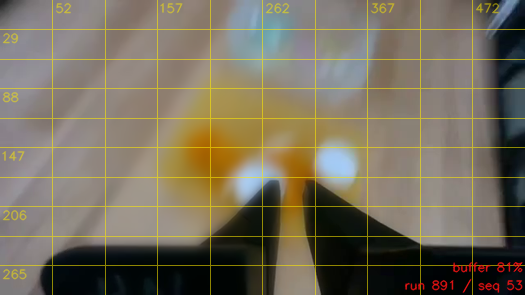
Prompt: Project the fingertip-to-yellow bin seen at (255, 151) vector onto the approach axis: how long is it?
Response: around 19.3 cm

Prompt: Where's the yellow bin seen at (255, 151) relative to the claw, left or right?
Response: left

